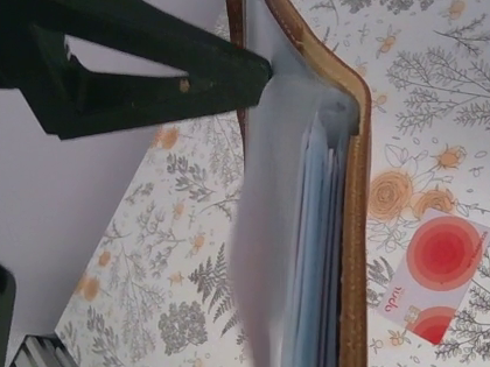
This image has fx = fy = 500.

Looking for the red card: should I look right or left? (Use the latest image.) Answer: Right.
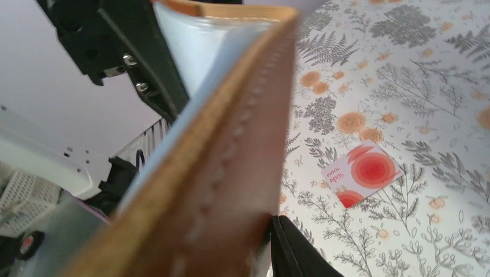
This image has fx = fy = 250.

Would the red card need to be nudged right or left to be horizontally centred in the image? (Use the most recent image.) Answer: Left.
